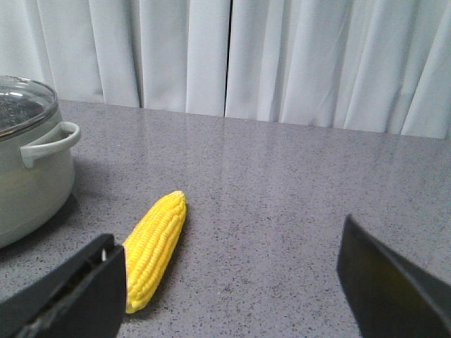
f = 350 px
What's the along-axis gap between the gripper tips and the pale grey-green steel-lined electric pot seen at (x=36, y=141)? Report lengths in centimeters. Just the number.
24.8
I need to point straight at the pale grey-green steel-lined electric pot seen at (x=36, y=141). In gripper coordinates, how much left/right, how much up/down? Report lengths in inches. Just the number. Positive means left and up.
7.8, -1.5
